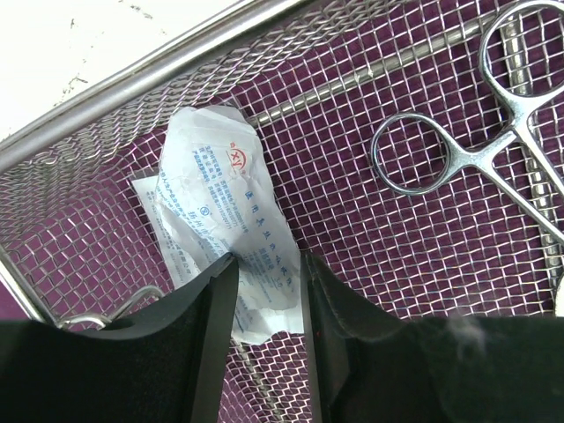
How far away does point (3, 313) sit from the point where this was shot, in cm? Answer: Roughly 23.3 centimetres from the viewpoint.
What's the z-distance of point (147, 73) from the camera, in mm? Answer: About 75 millimetres from the camera.
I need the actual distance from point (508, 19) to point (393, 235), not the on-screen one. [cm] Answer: ~8.2 centimetres
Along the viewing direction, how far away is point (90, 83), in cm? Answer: About 14.8 centimetres from the camera.
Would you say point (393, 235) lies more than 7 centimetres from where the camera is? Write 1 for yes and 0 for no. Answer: 1
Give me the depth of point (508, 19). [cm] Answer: I'd estimate 10.5 centimetres.
